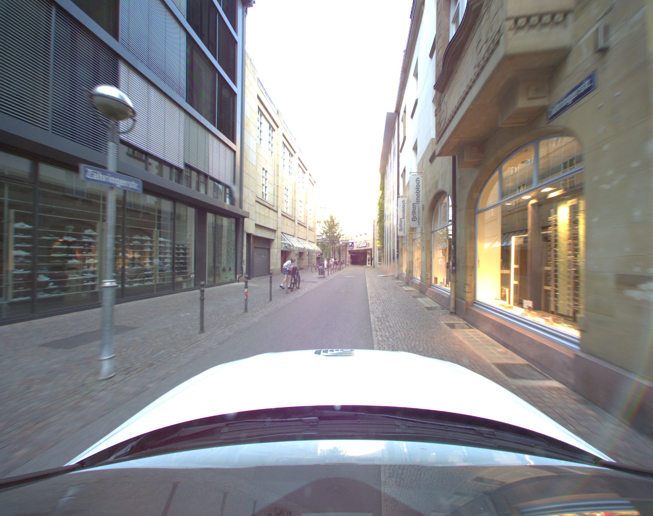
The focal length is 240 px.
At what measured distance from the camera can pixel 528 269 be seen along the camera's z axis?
169 inches

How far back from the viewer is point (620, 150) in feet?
7.46

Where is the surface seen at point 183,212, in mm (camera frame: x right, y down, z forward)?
(-6491, -1927, 10729)

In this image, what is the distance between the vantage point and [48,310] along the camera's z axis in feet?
19.4

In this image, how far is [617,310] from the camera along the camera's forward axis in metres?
2.29

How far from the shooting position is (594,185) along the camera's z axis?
2522 millimetres

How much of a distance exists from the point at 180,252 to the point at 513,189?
40.0 feet

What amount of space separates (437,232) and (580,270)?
24.0 feet

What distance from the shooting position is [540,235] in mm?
4236

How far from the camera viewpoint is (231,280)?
1422cm

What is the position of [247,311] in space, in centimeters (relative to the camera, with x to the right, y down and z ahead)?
(-240, 156, 700)

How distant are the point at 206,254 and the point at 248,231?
446cm

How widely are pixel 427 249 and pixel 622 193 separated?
7.58 m

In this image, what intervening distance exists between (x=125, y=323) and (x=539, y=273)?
850 centimetres

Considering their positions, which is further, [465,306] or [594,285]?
[465,306]

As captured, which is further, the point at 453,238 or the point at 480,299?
the point at 453,238

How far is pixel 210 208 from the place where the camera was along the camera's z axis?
39.0 ft

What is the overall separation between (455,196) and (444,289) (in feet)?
10.2

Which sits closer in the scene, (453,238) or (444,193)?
(453,238)

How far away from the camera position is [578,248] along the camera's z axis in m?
2.70

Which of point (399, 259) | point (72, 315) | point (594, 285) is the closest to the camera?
point (594, 285)

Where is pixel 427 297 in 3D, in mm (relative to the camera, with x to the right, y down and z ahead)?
(3591, 1496, 9077)

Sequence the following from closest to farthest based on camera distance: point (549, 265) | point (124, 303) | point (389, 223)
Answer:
1. point (549, 265)
2. point (124, 303)
3. point (389, 223)
